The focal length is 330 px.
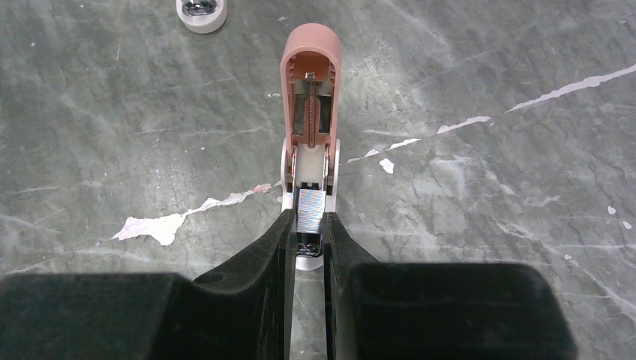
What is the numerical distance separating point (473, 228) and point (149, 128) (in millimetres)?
185

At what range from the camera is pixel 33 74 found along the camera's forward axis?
0.187 m

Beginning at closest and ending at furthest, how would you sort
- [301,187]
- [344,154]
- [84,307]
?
[84,307] → [301,187] → [344,154]

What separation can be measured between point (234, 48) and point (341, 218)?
0.378 ft

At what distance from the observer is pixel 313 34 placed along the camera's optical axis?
0.368 feet

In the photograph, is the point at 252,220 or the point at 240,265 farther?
the point at 252,220

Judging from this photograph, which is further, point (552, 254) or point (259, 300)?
point (552, 254)

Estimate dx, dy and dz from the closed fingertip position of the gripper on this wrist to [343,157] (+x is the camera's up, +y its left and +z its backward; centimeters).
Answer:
(3.0, -1.6, -2.8)

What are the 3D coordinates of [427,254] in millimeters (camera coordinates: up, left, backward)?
(-40, -54, -170)

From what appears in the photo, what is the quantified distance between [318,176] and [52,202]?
14.8 cm

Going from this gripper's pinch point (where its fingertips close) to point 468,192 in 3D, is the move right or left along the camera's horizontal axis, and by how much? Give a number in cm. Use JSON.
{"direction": "right", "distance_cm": 8.3}

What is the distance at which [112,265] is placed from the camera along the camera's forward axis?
17.1cm

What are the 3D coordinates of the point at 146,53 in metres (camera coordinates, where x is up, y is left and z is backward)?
(0.073, 0.103, -0.188)

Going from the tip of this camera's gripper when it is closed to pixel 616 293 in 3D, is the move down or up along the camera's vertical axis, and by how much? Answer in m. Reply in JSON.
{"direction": "down", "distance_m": 0.041}

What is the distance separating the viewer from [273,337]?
76 mm

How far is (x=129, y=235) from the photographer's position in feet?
0.567

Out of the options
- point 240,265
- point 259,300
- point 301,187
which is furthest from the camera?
point 301,187

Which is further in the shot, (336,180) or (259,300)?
(336,180)

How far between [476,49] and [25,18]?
0.266m

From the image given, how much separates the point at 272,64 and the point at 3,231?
172mm

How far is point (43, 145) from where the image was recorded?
181 millimetres

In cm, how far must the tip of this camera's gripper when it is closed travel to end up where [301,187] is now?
1.7

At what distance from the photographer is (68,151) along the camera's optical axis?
180 millimetres

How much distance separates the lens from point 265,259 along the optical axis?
0.088 meters

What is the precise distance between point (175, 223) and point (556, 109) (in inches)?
8.62

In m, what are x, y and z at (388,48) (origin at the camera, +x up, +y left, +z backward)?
(0.075, -0.037, -0.186)

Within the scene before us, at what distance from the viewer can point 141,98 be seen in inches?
7.24
